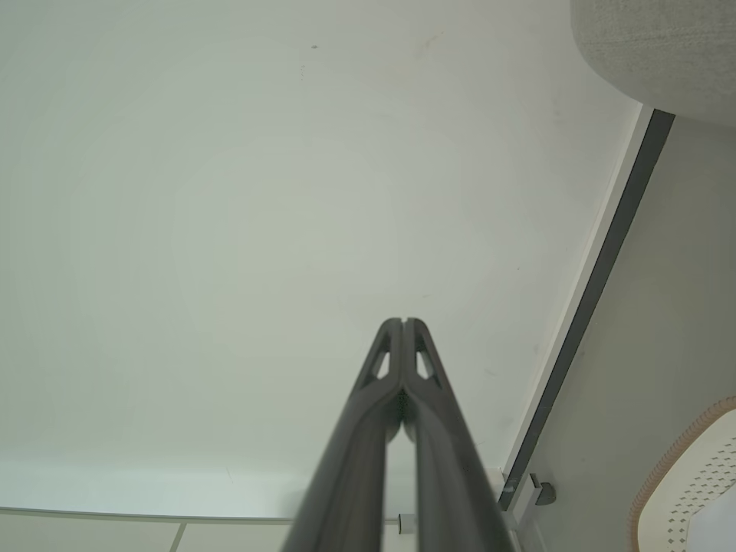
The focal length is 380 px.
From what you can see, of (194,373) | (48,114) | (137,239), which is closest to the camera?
(48,114)

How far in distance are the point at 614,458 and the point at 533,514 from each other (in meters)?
0.429

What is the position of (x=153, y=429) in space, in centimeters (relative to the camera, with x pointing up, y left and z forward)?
(-38.9, 54.1, 97.0)

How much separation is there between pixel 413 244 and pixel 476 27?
13.90 inches

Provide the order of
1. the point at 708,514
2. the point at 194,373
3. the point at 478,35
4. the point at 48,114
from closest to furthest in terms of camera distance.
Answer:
the point at 708,514 → the point at 478,35 → the point at 48,114 → the point at 194,373

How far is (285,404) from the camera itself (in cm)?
92.2

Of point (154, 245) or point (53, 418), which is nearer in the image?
point (154, 245)

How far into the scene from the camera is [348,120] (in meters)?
0.623

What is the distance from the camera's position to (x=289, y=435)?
0.972m

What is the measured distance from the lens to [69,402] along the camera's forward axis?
93.3 centimetres

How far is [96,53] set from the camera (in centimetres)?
59.3

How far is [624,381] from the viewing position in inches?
25.94

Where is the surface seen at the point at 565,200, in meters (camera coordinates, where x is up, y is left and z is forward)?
(0.141, -0.362, 0.666)

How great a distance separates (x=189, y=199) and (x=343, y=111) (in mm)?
307

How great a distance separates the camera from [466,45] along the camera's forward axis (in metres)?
0.566

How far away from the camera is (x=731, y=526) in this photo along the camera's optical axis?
361 millimetres

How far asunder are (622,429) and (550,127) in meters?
0.576

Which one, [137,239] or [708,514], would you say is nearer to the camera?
[708,514]

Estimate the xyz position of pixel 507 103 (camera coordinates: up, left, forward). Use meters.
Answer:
(0.277, -0.224, 0.600)

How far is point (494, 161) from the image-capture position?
0.642m

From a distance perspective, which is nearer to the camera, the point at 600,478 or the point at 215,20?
the point at 215,20

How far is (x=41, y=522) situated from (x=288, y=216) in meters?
1.157

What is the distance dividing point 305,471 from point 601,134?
1071 mm
